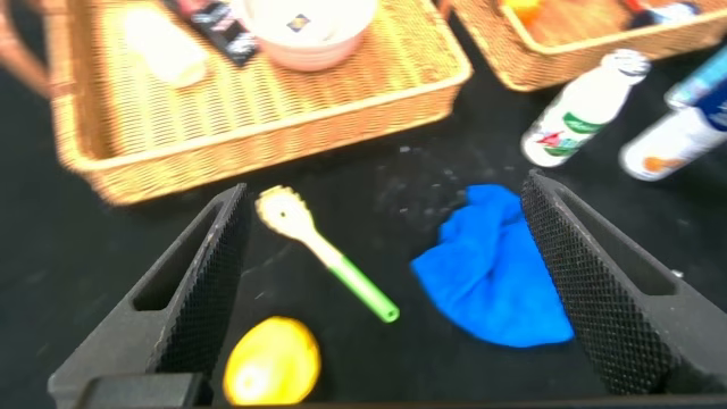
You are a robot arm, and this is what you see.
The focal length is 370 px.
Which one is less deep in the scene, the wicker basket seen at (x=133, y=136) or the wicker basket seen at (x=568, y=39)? The wicker basket seen at (x=133, y=136).
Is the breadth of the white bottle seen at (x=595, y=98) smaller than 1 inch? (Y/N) N.
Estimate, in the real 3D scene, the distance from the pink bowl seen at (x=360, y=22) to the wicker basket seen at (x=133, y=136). 10.8 inches.
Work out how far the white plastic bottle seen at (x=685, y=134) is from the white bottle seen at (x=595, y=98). 4.8 inches.
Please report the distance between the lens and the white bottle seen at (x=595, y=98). 13.6 inches.
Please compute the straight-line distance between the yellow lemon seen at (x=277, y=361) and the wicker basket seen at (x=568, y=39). 22.6 inches.
